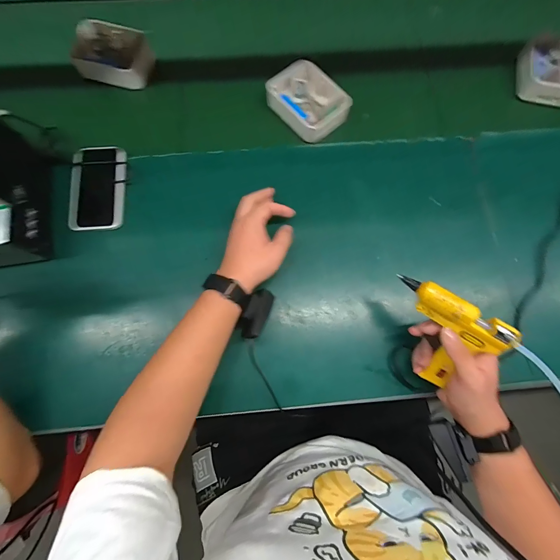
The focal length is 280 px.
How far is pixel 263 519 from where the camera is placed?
12.88 inches

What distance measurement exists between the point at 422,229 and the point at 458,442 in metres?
0.33

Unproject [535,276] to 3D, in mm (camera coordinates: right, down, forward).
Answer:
(430, -5, 476)

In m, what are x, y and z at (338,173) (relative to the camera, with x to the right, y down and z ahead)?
(0.118, -0.214, 0.570)

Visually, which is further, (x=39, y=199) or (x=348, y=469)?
(x=39, y=199)

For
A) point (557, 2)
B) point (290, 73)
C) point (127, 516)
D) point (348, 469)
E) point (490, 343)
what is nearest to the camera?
point (127, 516)

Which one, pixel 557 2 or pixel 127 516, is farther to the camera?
pixel 557 2

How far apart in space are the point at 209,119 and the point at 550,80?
649 millimetres

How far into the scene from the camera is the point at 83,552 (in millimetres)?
216

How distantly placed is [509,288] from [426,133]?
32.0 centimetres

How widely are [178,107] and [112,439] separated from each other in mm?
568

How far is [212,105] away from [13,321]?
0.53 meters

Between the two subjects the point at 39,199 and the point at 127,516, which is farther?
the point at 39,199

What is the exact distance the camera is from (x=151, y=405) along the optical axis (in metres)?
0.31

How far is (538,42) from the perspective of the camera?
21.00 inches

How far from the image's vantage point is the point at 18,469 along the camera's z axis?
368 mm

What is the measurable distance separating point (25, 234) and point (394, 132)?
653 mm

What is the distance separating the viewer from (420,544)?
0.879ft

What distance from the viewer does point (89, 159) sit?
48.7cm

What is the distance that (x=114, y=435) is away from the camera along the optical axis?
0.29 m

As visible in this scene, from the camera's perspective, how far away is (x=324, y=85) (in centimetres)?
52.8

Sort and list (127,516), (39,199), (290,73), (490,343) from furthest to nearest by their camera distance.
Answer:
(290,73)
(39,199)
(490,343)
(127,516)

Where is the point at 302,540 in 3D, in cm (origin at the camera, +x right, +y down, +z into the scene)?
(2.1, 25.2, 27.3)
